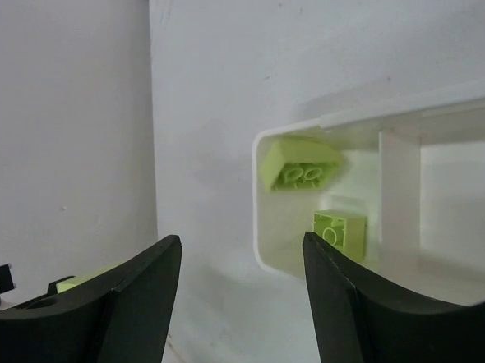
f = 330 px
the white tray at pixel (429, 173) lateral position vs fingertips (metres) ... right by 0.106
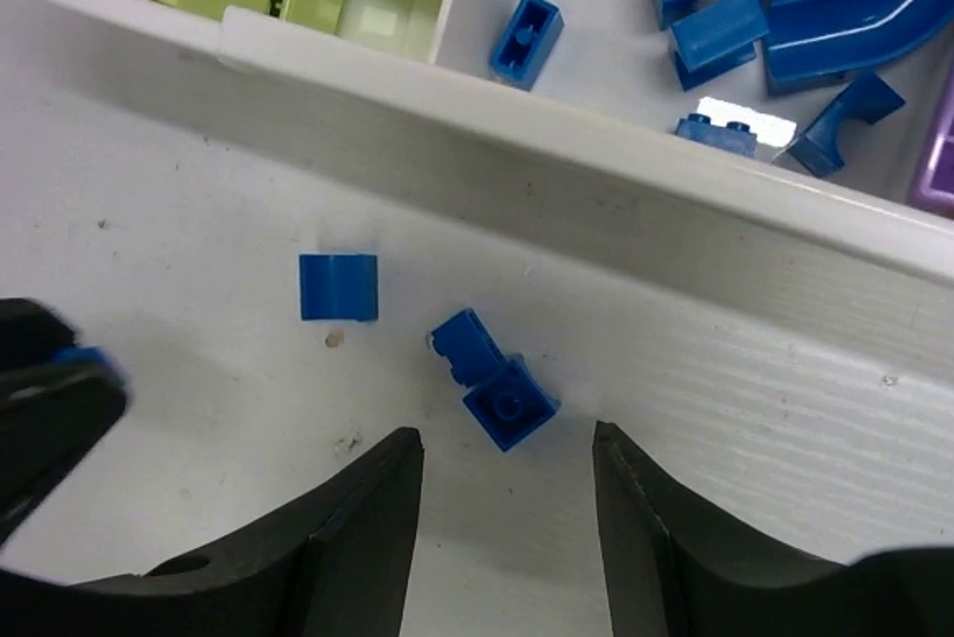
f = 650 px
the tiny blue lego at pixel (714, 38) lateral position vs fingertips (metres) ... right by 0.039
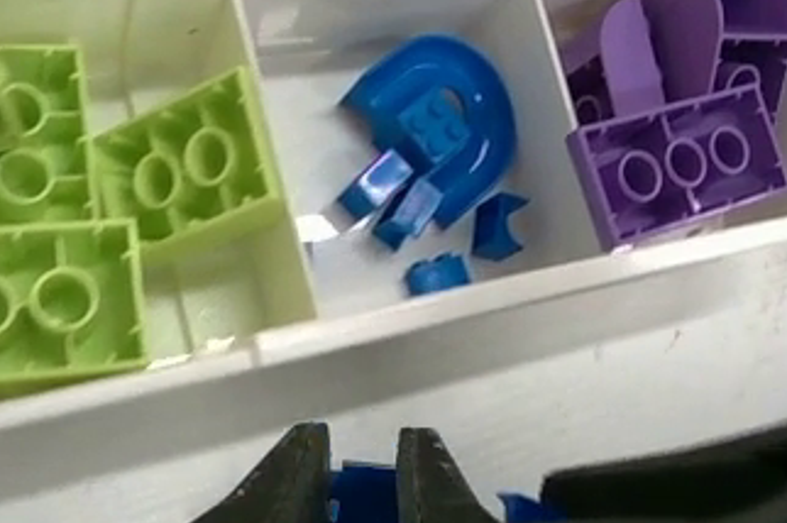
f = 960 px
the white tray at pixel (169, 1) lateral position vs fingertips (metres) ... left by 0.052
